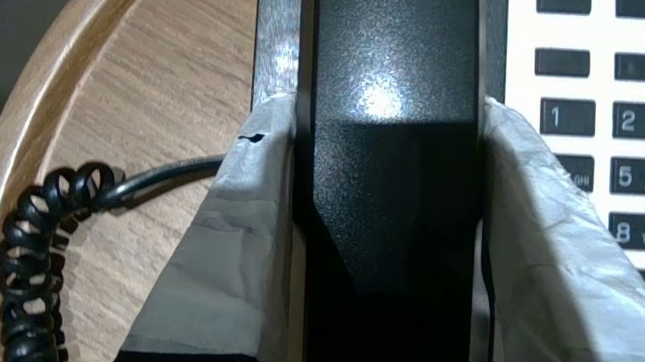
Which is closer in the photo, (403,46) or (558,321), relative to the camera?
(558,321)

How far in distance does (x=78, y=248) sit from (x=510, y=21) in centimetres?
15.8

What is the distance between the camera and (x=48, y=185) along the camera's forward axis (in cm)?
19.6

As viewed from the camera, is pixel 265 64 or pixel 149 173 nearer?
pixel 265 64

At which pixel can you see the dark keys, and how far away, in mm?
[637,120], 161 mm

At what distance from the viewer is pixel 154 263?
204 mm

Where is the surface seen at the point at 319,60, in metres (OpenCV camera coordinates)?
(0.000, -0.021, 0.102)

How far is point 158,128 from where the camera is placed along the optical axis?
20.9 cm

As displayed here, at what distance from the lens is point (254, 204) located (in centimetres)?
8.2

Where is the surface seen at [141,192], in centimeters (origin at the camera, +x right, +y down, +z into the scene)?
(-6.3, 0.4, 20.5)

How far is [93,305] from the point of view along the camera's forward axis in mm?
202

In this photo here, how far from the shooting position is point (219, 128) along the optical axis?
0.679 ft

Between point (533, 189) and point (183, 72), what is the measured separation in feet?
0.506

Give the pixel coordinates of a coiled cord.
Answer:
[32,277]

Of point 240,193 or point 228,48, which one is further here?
point 228,48

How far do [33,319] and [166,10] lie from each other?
11.4 centimetres

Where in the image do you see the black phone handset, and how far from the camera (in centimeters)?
[393,37], 10.0 centimeters

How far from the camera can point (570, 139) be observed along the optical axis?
162 mm

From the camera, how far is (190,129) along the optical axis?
20.8 cm

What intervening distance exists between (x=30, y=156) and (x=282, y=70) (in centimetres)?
12.0
